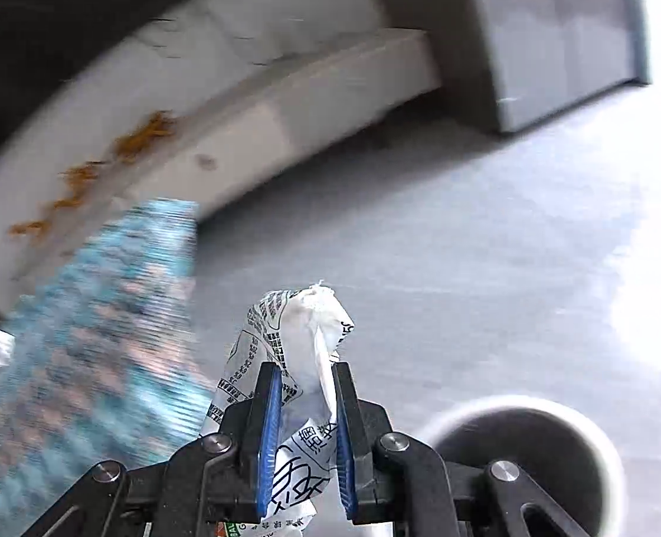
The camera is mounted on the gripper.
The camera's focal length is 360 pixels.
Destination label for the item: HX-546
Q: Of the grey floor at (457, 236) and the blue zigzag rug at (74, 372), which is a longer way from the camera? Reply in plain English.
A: Comparing the blue zigzag rug at (74, 372) and the grey floor at (457, 236), the more distant object is the grey floor.
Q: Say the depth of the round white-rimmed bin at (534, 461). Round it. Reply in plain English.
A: From where the picture was taken, the round white-rimmed bin at (534, 461) is about 35 cm away.
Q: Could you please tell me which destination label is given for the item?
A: The destination label given is HX-546.
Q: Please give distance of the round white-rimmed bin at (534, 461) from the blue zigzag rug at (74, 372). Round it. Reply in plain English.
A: A straight line from the round white-rimmed bin at (534, 461) to the blue zigzag rug at (74, 372) would be 53 cm long.
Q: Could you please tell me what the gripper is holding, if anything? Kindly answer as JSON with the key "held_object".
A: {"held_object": "crumpled white wrapper with dark printing"}
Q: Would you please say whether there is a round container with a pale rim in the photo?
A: Yes, there is.
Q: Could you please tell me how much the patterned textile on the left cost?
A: Sorry, I can't tell its price.
